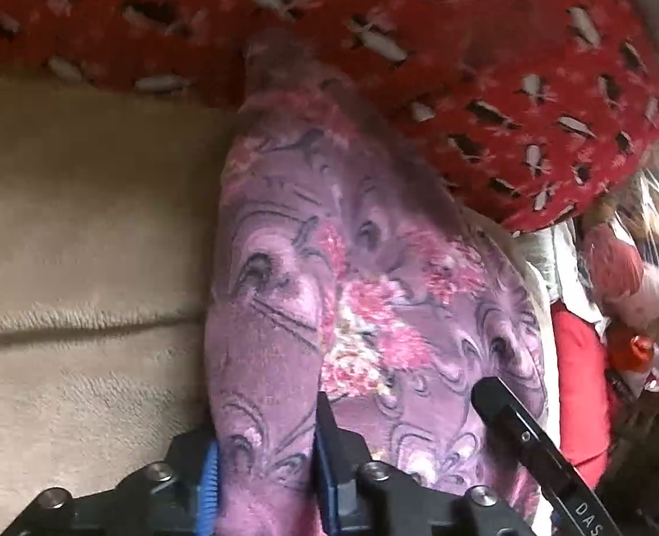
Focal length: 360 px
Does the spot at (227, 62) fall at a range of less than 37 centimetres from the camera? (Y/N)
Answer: Y
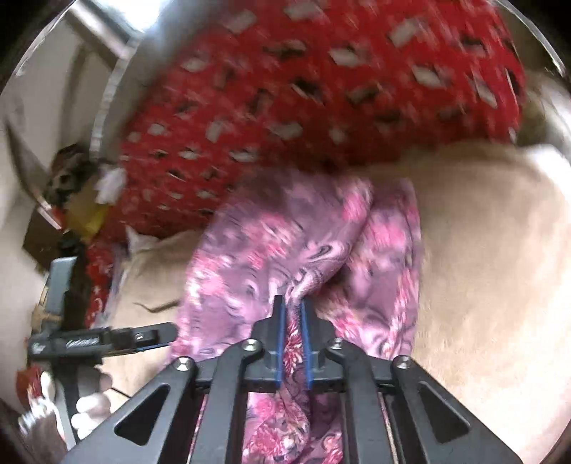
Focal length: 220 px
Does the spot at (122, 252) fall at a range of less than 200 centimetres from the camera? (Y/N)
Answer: Y
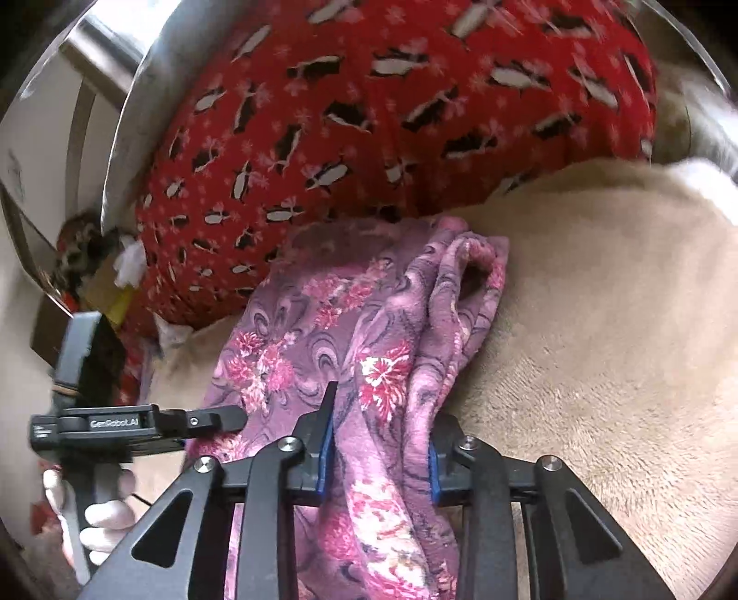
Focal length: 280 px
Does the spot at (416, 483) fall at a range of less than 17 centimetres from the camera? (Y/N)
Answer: Y
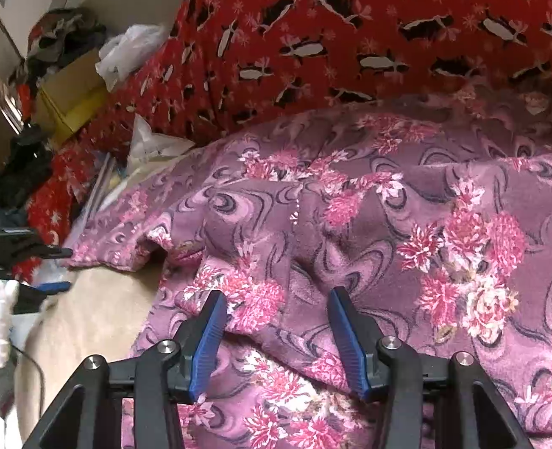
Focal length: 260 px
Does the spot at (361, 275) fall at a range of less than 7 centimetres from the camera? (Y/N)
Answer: N
